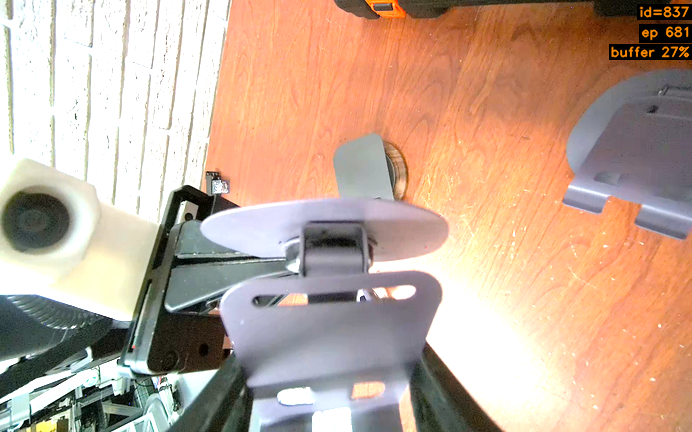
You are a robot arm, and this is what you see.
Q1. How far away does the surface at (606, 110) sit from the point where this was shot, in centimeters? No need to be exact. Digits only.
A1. 18

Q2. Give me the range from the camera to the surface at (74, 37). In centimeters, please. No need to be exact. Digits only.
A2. 43

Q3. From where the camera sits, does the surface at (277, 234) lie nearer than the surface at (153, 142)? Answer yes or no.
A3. yes

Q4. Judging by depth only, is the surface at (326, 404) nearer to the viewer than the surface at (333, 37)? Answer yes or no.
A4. yes

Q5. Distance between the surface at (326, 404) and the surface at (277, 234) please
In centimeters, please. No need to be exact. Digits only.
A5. 6

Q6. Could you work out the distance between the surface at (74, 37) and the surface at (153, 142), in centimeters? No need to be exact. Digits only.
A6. 20

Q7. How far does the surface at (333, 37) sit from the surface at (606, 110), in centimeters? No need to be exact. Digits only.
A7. 30

